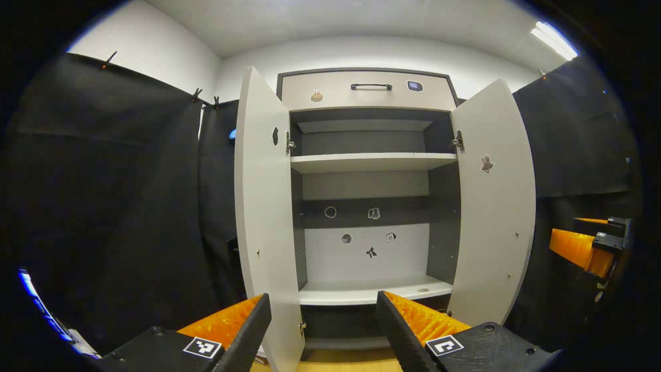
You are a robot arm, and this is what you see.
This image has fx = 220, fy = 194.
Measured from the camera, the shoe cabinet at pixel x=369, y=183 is 28.9 inches away.
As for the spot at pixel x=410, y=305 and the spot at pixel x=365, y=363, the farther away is the spot at pixel x=365, y=363.
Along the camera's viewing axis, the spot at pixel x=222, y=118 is 37.8 inches out.
